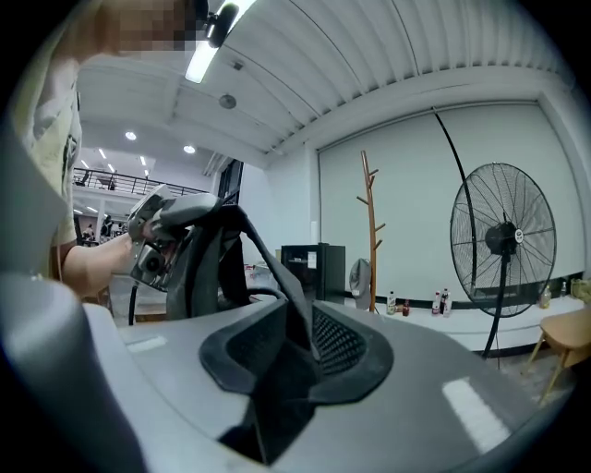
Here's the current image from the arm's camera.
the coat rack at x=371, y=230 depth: 0.804 m
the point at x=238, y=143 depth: 2.287 m
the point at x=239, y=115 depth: 1.686 m
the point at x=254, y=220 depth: 2.924 m
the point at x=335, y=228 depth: 1.822 m
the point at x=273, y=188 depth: 2.540 m
